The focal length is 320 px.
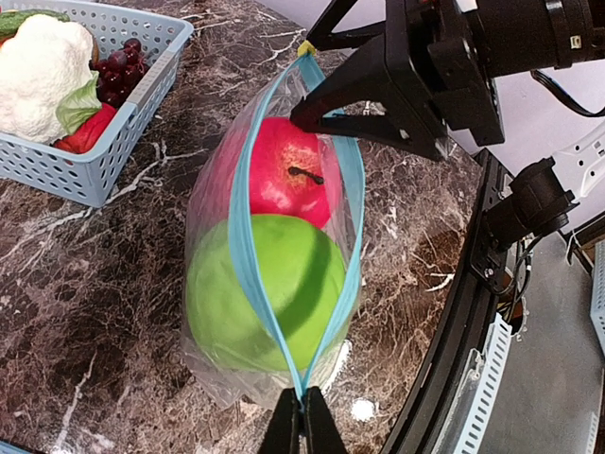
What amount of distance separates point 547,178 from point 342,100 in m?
0.333

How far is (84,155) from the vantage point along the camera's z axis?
0.597ft

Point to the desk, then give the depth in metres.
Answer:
(86, 285), 0.221 metres

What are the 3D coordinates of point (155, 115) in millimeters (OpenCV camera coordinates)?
(-152, -123, 318)

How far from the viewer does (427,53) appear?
0.100 metres

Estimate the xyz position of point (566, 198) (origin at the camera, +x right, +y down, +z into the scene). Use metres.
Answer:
(0.317, -0.035, 0.284)

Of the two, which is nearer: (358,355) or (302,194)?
(302,194)

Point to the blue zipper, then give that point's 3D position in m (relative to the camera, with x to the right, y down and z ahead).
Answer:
(243, 274), at (-0.017, 0.016, 0.109)

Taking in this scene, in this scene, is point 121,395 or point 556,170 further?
point 556,170

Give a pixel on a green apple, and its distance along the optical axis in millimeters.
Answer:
(275,285), 121 millimeters

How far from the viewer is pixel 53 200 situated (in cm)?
23.8

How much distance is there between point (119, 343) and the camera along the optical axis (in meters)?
0.212

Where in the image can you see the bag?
(203, 363)

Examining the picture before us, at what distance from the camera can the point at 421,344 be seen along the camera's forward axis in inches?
11.89

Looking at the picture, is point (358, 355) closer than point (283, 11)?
Yes

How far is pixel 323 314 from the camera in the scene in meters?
0.125

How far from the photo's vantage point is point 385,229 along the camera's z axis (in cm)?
35.5

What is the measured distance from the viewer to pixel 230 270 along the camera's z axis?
11.7 centimetres

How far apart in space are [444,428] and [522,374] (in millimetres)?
164

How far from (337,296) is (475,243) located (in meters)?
0.346

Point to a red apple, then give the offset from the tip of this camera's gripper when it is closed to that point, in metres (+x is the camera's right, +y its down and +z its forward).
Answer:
(275,174), offset (-0.012, -0.081, 0.070)

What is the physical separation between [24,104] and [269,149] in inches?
6.89
